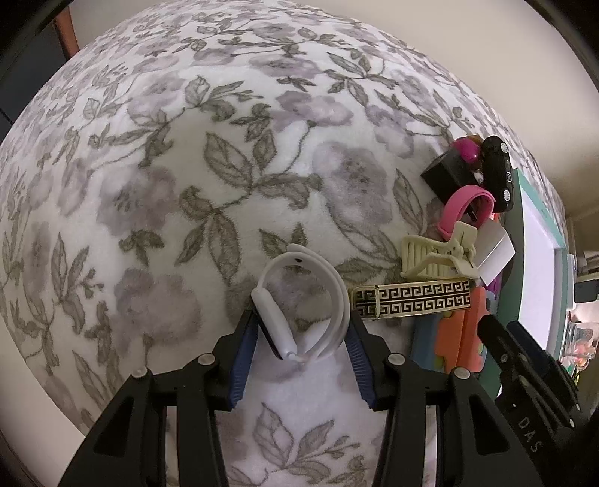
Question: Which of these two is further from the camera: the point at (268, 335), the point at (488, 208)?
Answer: the point at (488, 208)

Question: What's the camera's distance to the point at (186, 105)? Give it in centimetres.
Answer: 15.3 centimetres

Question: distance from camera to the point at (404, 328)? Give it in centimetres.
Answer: 14.5 centimetres

